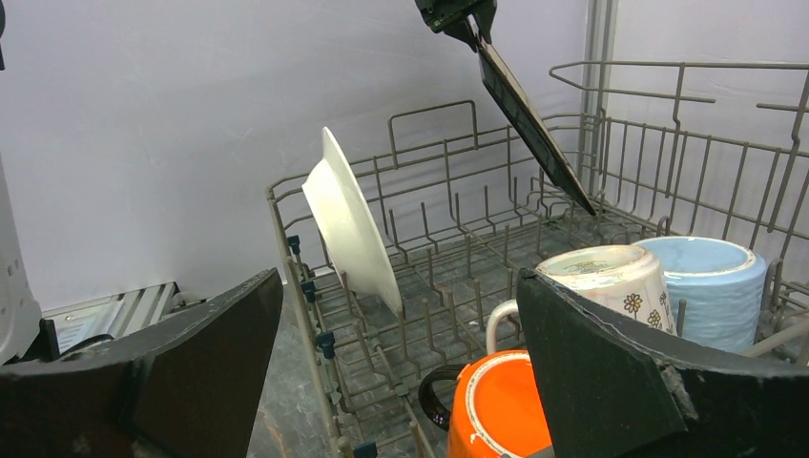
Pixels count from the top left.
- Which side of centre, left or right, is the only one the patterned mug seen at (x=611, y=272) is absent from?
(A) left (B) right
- (A)
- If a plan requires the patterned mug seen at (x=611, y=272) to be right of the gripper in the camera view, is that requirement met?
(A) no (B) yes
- (B)
